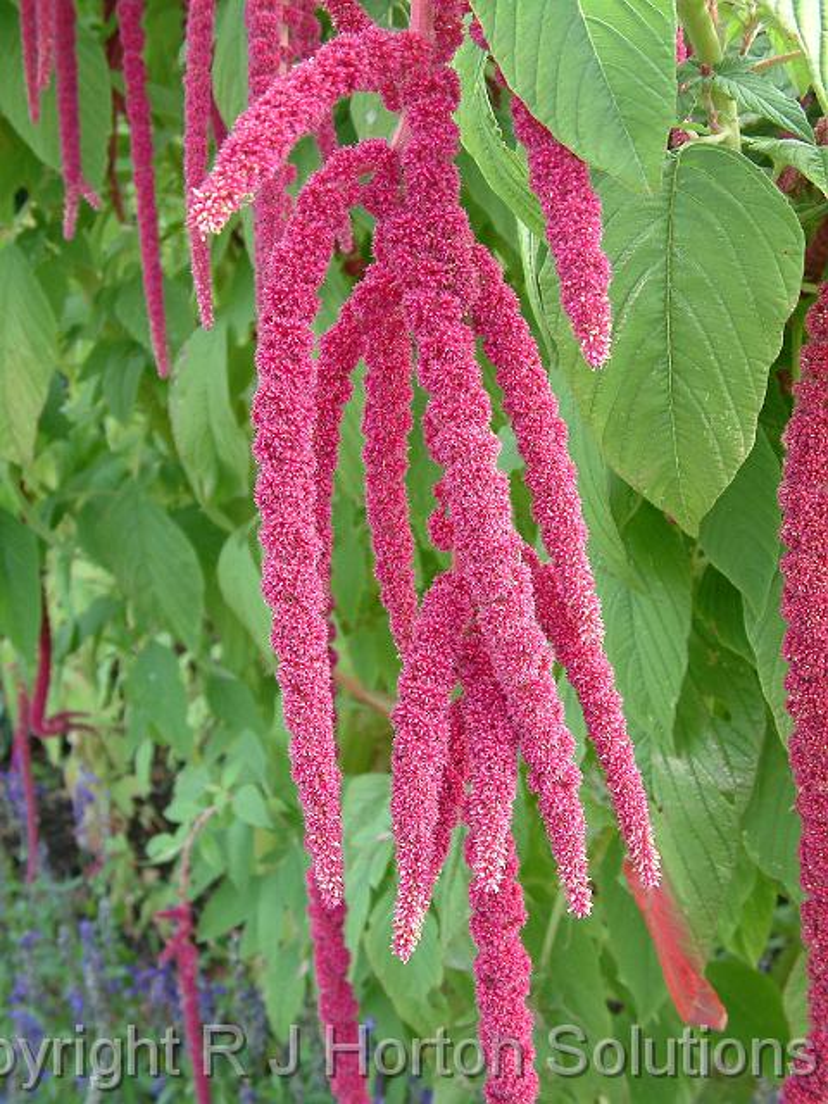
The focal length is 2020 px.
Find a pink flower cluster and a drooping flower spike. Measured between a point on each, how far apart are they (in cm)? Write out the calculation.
Pink flower cluster: pixel (475, 509), depth ~ 66.3 cm
Drooping flower spike: pixel (301, 489), depth ~ 65.4 cm
Gap in the image plane ~ 5.7 cm
Depth gap = 66.3 - 65.4 = 0.9 cm
Total distance = sqrt(gap in the image plane**2 + depth gap**2) = sqrt(5.7**2 + 0.9**2) = 5.8 cm
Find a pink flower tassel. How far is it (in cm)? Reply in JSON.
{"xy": [473, 463], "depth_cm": 66.3}
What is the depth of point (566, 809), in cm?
67.2
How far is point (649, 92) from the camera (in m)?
0.719
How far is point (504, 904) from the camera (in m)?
0.724
